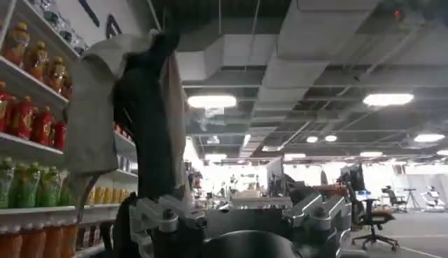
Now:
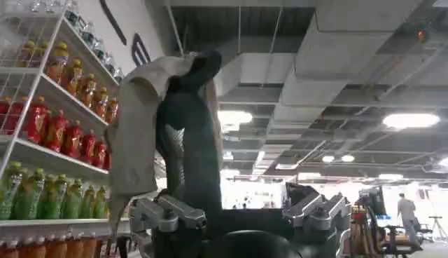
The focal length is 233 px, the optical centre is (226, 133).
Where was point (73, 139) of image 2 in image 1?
[44, 126]
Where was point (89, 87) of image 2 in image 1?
[57, 72]
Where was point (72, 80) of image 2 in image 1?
[37, 64]
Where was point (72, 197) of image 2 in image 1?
[47, 185]
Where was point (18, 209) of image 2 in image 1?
out of view
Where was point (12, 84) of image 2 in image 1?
out of view
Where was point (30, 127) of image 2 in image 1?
out of view
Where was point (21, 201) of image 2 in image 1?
out of view
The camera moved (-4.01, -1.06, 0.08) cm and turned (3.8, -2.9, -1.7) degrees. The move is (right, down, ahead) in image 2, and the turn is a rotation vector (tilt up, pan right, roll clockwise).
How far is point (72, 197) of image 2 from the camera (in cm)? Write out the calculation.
Same point in image 1: (47, 185)
Lens distortion: small
With the camera's turn undone = (47, 185) rotated by (-3.8, 2.9, 1.7) degrees = (61, 194)
Parallax in x = 61 - 72 = -11 px
Pixels from centre = 61 - 226 = -165 px
Depth = (focal length * move right - pixels from centre * move ahead) / parallax = (233 * (-4.01) - (-165) * 0.08) / (-11) = (-934.33 - (-13.2)) / (-11) = -921.13 / (-11) = 83.7 cm
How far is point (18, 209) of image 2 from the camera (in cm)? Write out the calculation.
Same point in image 1: out of view, so can't triangulate
Depth ≈ 65.2 cm
